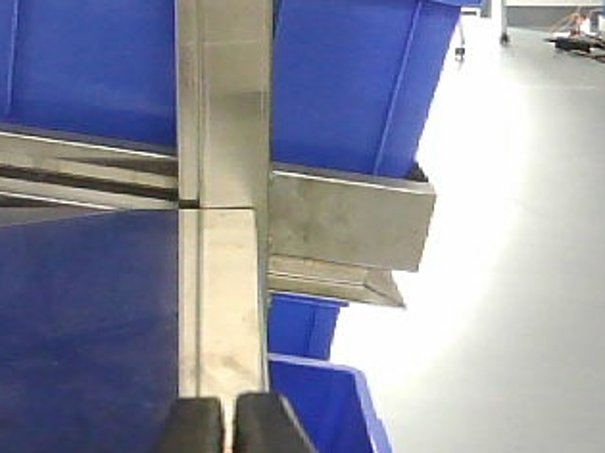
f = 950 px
Distance from camera to the blue bin at x=333, y=425: does it exceed 20 inches? Yes or no? Yes
Which is nearer in depth, the point at x=500, y=390 or the point at x=358, y=14? The point at x=358, y=14
How much is the distance from the blue bin at x=333, y=425 to the point at x=29, y=382 in inches? ~35.2 inches
What's the distance to the point at x=191, y=375 from the camera position in inches? ~17.8 inches
Is the point at x=29, y=382 or the point at x=490, y=348 the nearer one? The point at x=29, y=382
